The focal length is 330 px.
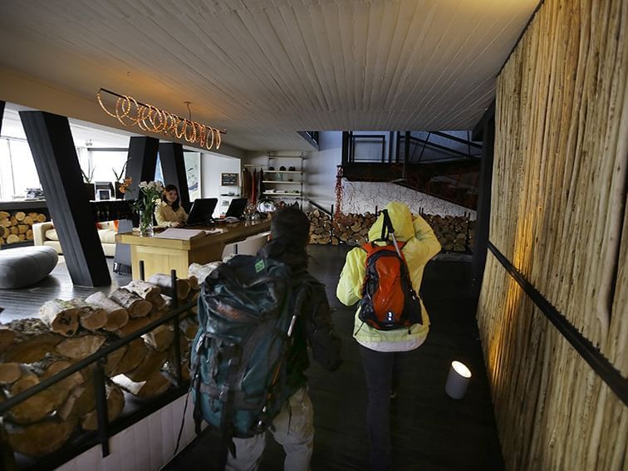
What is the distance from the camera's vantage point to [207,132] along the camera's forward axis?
5914mm

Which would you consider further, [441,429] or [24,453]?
[441,429]

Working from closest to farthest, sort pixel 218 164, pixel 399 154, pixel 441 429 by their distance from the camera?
pixel 441 429 < pixel 399 154 < pixel 218 164

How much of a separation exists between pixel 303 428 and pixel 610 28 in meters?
1.89

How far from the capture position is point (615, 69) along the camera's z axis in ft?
3.64

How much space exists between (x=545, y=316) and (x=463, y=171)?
22.1ft

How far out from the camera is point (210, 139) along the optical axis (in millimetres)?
7531

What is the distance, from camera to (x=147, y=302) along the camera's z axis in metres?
1.88

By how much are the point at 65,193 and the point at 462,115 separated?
5834 mm

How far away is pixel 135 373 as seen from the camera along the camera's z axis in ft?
6.05

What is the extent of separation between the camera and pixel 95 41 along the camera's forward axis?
269cm

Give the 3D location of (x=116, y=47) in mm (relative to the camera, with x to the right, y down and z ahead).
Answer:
(-1659, -1579, 2809)

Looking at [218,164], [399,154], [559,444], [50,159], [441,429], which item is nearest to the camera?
[559,444]

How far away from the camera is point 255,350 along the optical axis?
1171 millimetres

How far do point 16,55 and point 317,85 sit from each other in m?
2.91

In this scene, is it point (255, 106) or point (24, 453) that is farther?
point (255, 106)

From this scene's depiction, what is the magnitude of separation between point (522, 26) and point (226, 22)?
6.87 feet

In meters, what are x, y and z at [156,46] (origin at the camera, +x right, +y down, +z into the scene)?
(-1.31, -1.57, 2.78)

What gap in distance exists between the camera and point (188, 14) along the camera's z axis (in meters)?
2.25

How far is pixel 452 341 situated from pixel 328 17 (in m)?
3.09

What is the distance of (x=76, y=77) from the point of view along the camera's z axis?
3682mm

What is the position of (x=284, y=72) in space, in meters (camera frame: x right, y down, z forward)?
(-0.30, -1.65, 3.39)
